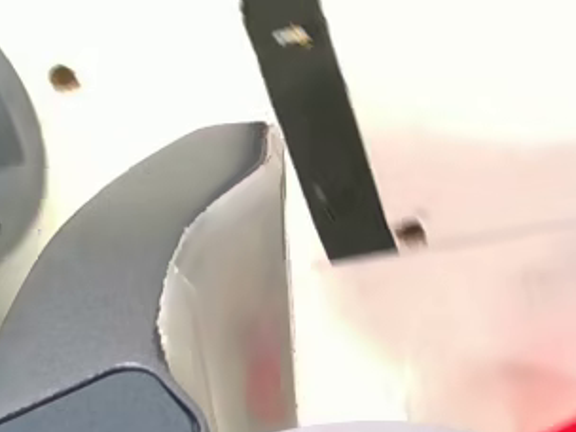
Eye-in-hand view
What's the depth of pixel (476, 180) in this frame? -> around 19.7 centimeters
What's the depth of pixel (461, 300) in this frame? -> around 21.9 centimeters
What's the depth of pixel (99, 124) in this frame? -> around 20.3 centimeters
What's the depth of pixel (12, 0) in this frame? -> around 18.7 centimeters
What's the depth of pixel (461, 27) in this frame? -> around 17.6 centimeters
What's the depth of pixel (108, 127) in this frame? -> around 20.3 centimeters
